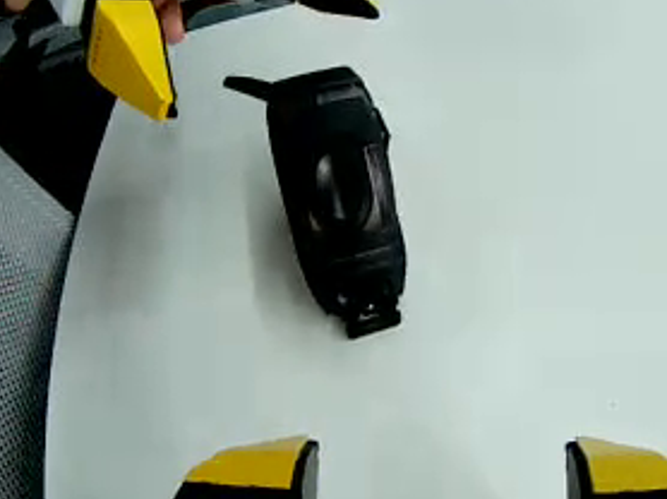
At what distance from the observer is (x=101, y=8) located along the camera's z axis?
0.448ft

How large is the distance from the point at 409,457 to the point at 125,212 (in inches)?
8.91

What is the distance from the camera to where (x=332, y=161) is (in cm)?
20.1

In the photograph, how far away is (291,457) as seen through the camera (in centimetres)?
10.2

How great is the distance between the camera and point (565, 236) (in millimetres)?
234

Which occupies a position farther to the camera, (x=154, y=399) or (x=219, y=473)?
(x=154, y=399)

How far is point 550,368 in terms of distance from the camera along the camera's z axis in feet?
0.619

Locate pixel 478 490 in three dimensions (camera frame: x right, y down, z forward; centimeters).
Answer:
(4.8, 8.7, 16.2)

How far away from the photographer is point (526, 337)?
201mm

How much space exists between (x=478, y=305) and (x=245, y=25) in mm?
412

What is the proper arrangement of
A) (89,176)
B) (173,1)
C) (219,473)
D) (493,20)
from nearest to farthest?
1. (219,473)
2. (173,1)
3. (89,176)
4. (493,20)

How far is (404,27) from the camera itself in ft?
1.421

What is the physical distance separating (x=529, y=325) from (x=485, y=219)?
67mm

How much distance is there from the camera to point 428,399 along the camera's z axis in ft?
0.627

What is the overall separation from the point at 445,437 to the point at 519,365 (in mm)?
43

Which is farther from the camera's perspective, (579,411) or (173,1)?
(173,1)

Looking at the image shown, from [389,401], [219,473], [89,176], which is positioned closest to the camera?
[219,473]

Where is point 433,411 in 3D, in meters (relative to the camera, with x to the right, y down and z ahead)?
(0.037, 0.063, 0.188)

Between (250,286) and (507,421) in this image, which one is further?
(250,286)

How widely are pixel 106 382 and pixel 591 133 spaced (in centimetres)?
31.2

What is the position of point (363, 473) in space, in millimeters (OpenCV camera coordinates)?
(8, 83, 176)

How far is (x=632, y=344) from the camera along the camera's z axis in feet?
0.612

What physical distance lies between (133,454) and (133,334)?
6.4 cm
